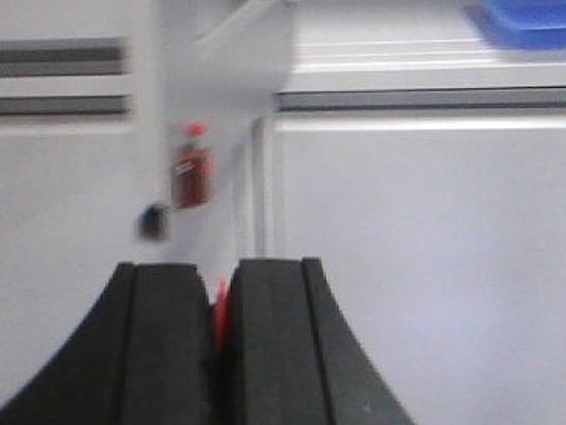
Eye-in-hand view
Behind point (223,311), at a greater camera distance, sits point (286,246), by 825 mm.
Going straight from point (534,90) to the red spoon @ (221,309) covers 813 mm.
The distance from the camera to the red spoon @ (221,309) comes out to 108 mm.
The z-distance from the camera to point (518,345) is 974 mm.
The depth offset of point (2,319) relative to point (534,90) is 150 mm.
